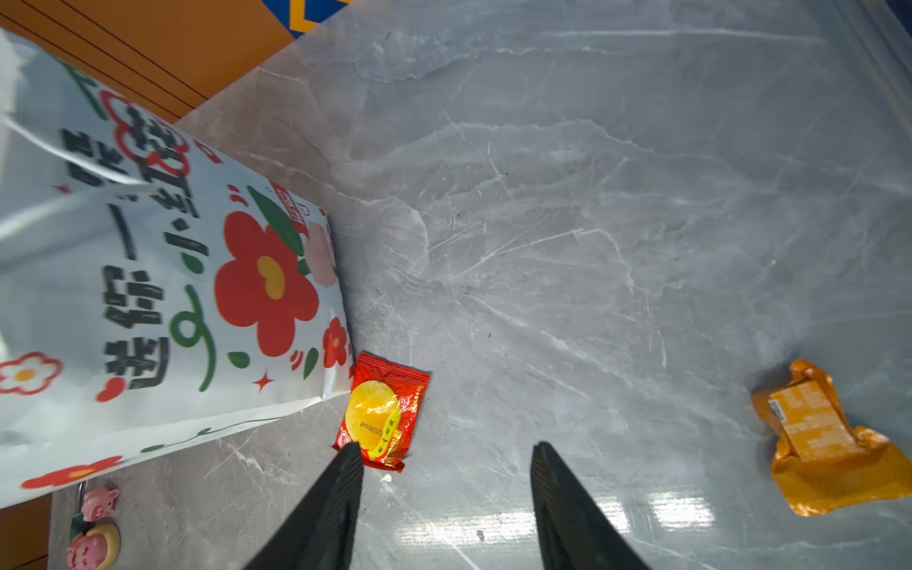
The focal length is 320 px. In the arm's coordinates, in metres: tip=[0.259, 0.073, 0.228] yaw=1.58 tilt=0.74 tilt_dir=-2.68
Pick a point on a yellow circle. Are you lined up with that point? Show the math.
Yellow circle: pixel (372, 404)
Where the gripper would land, going straight down: (531, 378)
Gap right in the picture ≈ -0.156 m
Gap up in the picture ≈ -0.027 m
Picture right, in the arm's axes = (cos(yaw), sin(yaw)) = (cos(1.58), sin(1.58)) = (-0.009, 1.000)
Picture up, in the arm's axes = (-sin(yaw), cos(yaw)) = (-1.000, -0.009)
Move = gap right × picture right + gap up × picture up = -0.156 × (-0.009, 1.000) + (-0.027) × (-1.000, -0.009) = (0.028, -0.156) m
Goal = tip + move = (0.259, 0.073) + (0.028, -0.156) = (0.287, -0.083) m
Length of the move = √(0.028² + (-0.156)²) = 0.158 m
Lined up (within 0.02 m)? 0.158 ≥ 0.02, so no
